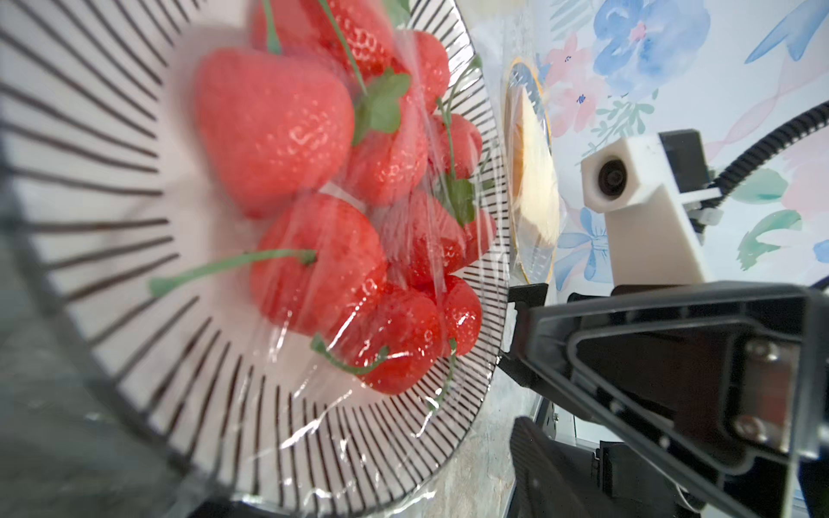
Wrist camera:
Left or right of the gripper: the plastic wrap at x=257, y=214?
Left
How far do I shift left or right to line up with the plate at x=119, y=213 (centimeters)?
Left by 5.9 centimetres
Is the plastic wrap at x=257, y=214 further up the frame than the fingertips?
Yes
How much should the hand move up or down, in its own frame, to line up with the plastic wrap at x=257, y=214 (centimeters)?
Up by 6.6 centimetres
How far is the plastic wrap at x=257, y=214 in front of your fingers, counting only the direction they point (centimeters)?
0.7 centimetres
